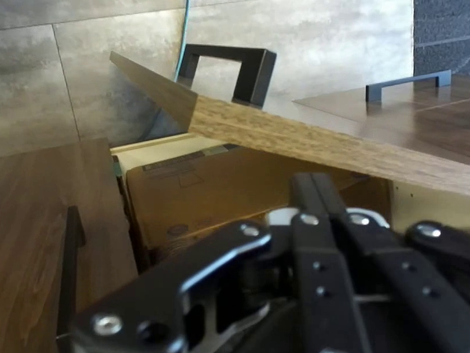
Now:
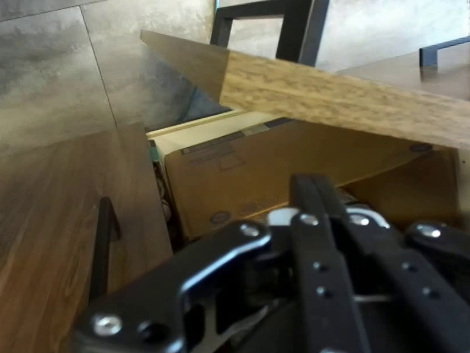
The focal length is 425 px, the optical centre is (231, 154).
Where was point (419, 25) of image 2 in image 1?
[369, 64]
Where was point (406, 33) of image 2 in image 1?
[357, 69]
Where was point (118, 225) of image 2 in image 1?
[83, 232]
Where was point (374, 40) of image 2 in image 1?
[328, 75]
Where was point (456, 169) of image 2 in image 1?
[390, 194]
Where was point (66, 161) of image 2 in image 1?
[30, 172]
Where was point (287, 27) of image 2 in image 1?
[243, 73]
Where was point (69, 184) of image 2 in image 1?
[34, 194]
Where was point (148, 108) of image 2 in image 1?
[112, 125]
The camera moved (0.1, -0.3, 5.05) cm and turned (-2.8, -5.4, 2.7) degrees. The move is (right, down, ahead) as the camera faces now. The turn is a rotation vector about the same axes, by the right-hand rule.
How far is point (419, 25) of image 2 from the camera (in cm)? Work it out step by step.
Match in image 1: (369, 64)
Lens distortion: small
Without the rotation = (369, 64) rotated by (2.8, 5.4, -2.7) degrees = (412, 31)
Parallax in x = 412 - 419 = -7 px, too small to triangulate
Depth ≈ 106.6 cm
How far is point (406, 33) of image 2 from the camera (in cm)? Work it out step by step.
Match in image 1: (357, 69)
Lens distortion: small
Without the rotation = (357, 69) rotated by (2.8, 5.4, -2.7) degrees = (399, 37)
Parallax in x = 399 - 406 = -7 px, too small to triangulate
Depth ≈ 106.2 cm
